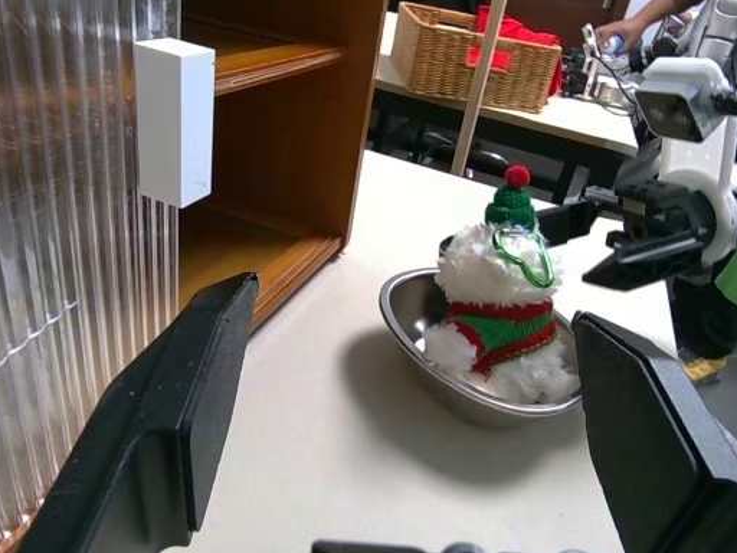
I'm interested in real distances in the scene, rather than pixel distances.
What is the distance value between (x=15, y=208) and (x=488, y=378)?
254 millimetres

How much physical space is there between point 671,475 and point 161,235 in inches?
7.95

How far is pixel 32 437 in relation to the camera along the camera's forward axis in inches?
7.88

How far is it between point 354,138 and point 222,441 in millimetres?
343

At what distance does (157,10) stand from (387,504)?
0.235 metres

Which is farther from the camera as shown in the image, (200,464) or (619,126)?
(619,126)

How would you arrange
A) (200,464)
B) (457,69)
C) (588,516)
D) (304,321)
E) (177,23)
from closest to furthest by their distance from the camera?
(200,464), (177,23), (588,516), (304,321), (457,69)

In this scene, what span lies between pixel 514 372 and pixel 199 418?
281 mm

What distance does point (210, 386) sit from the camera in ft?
0.253

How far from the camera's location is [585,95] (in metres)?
1.219

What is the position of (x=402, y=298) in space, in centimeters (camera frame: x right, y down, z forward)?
(2.2, 1.5, 37.2)

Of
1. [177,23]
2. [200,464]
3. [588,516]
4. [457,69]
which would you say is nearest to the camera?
[200,464]

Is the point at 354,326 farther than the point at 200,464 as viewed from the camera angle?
Yes

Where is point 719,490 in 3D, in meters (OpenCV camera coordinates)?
(0.043, 0.026, 0.068)

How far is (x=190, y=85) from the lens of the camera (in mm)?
185

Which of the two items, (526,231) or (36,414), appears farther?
(526,231)

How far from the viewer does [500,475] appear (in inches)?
11.94

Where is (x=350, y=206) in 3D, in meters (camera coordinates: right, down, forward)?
(-0.014, -0.054, 0.440)

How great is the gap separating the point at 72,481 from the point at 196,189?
15.6cm

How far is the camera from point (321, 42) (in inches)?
14.42

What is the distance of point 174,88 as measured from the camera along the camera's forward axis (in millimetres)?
182

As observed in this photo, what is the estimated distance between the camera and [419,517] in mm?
275

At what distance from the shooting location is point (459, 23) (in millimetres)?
1212
